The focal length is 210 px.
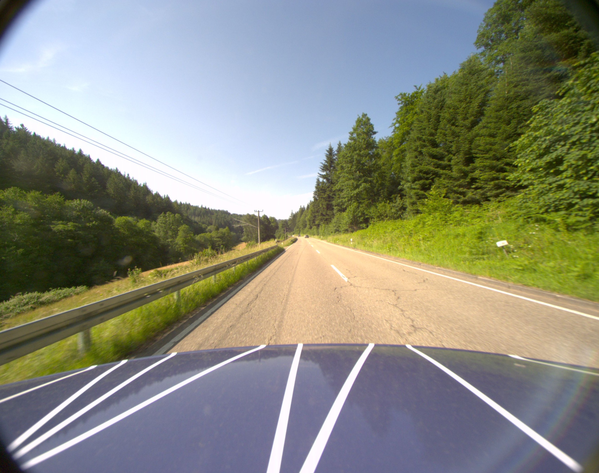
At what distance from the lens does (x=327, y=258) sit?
49.4ft

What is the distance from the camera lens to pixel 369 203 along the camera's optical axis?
44.0m

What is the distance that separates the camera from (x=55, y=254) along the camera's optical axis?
50.3m

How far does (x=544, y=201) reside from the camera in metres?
7.31

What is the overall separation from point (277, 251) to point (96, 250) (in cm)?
6134

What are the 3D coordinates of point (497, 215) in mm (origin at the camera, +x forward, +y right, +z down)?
(11240, 10531, -1228)

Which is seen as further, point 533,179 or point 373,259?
point 373,259

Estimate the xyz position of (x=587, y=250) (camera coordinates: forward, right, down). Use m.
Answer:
(5.65, 7.70, 0.31)

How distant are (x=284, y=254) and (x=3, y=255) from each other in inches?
2200

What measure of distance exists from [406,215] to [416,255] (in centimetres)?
3149

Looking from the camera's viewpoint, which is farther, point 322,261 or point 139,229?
point 139,229

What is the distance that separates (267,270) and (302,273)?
2053 mm

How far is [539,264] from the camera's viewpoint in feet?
20.1

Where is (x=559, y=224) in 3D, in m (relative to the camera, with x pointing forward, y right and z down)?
(6.37, 7.82, -0.43)

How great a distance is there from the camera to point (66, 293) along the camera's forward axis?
33.0 m

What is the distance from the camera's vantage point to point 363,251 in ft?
63.3

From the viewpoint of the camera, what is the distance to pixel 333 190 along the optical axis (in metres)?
66.1

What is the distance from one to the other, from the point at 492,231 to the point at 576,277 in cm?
485

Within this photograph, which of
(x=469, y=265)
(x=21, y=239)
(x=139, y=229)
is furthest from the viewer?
(x=139, y=229)

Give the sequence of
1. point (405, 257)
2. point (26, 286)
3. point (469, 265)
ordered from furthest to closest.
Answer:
point (26, 286) → point (405, 257) → point (469, 265)

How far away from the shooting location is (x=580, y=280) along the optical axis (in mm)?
4829

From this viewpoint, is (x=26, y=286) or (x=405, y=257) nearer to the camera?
(x=405, y=257)

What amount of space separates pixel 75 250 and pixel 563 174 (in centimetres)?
7392
